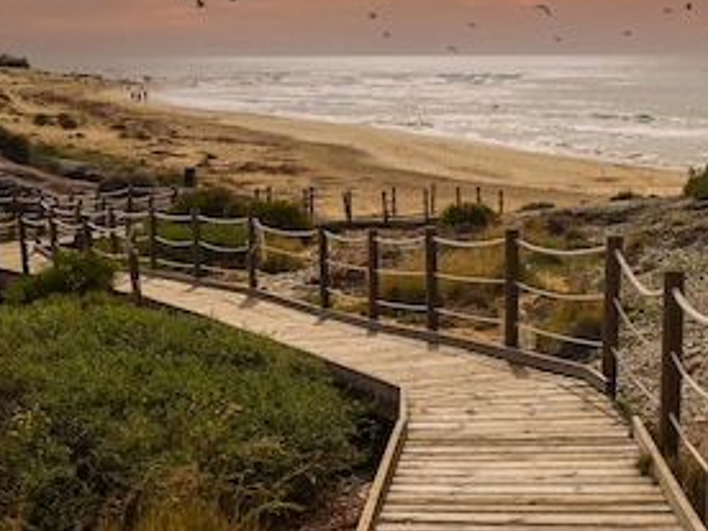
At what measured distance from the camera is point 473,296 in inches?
727

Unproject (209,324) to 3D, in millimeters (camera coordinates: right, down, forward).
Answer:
(-1551, 646, 12967)

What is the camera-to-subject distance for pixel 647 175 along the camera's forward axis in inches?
2172

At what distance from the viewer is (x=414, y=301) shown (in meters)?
17.8

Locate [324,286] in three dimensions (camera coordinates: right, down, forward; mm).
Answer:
(-390, 287, 16229)

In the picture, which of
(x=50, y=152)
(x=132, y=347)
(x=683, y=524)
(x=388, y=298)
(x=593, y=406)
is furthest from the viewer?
(x=50, y=152)

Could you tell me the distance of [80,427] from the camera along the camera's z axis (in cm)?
920

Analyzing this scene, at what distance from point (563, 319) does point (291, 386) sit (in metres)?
6.19

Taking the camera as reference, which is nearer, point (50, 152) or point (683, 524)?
point (683, 524)

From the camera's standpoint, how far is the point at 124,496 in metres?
8.43

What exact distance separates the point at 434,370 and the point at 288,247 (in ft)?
48.4

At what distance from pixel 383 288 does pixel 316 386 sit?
7908 millimetres

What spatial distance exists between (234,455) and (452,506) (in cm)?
220

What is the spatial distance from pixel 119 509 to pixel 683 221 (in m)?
17.9

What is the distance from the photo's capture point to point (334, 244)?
1068 inches

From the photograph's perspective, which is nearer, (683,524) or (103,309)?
(683,524)

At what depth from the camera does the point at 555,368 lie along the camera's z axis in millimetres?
11324

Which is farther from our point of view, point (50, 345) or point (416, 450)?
point (50, 345)

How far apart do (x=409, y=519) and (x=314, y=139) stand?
67272mm

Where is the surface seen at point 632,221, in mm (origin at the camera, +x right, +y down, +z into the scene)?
(6157, -972, 26027)

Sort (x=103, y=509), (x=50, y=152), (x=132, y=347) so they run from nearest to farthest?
(x=103, y=509) < (x=132, y=347) < (x=50, y=152)

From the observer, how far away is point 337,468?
9.38 metres

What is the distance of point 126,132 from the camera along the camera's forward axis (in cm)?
6912
